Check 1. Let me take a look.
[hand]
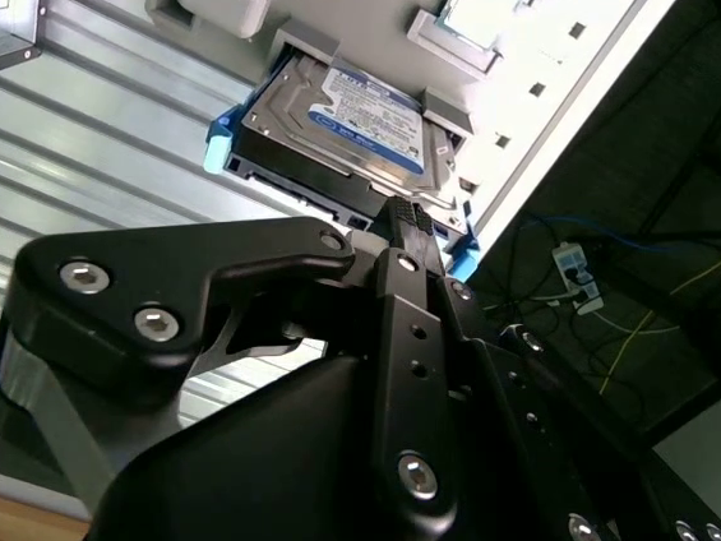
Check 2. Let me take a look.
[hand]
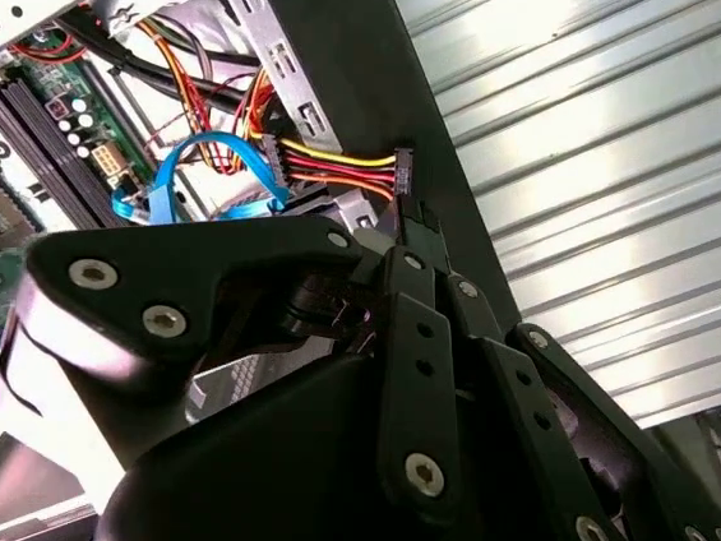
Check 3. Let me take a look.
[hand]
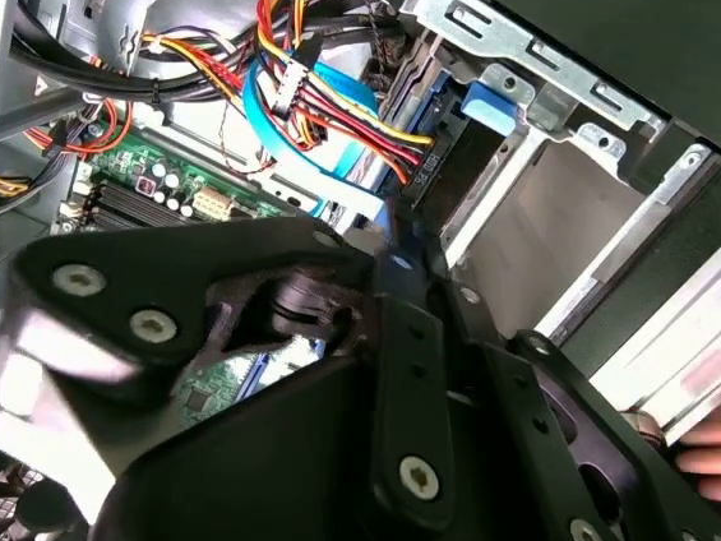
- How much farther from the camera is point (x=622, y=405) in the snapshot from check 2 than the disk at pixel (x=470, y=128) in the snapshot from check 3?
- 299 millimeters
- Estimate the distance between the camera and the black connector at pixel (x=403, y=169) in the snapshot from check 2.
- 165 millimeters
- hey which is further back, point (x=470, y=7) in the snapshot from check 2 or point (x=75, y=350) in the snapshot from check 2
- point (x=470, y=7) in the snapshot from check 2
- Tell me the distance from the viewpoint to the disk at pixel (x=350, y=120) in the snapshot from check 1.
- 238 millimeters
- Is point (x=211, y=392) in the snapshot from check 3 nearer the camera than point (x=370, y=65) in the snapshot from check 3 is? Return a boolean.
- false
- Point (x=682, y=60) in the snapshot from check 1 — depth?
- 1018 millimeters
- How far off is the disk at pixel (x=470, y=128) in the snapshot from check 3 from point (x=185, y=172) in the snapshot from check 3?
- 211 millimeters
